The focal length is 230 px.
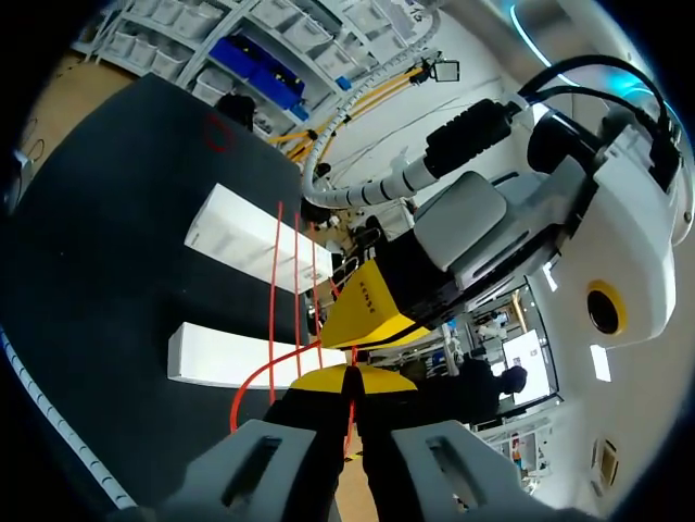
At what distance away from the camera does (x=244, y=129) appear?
1.886ft

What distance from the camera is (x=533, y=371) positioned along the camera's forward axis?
51.71 inches

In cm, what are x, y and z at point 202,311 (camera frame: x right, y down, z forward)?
(-24.5, 7.3, 30.9)

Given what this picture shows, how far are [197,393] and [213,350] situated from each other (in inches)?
4.76

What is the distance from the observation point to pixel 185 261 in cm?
31.3

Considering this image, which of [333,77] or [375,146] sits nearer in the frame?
[333,77]

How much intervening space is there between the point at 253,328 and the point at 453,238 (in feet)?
1.306

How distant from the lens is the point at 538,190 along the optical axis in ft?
0.185

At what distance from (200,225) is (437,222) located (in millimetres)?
351

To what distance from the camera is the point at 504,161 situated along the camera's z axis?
2.736m

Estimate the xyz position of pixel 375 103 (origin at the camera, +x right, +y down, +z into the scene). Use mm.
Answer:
(200, -1483, 1708)

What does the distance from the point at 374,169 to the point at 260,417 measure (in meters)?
2.875

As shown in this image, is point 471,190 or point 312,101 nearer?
point 471,190

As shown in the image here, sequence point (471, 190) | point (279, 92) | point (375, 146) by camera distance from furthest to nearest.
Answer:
point (375, 146) > point (279, 92) > point (471, 190)

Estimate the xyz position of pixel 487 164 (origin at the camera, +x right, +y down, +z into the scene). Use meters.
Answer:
(2.022, -1.533, 2.791)

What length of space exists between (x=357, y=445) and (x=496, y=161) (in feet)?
12.845

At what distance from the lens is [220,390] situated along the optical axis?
272 mm

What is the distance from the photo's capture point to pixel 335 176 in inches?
108.05

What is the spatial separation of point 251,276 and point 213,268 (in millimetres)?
84

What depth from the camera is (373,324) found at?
8.3 cm

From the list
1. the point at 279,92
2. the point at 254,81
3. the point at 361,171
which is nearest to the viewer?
the point at 254,81

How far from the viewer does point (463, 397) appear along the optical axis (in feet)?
3.652

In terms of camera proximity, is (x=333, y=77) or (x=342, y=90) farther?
(x=342, y=90)
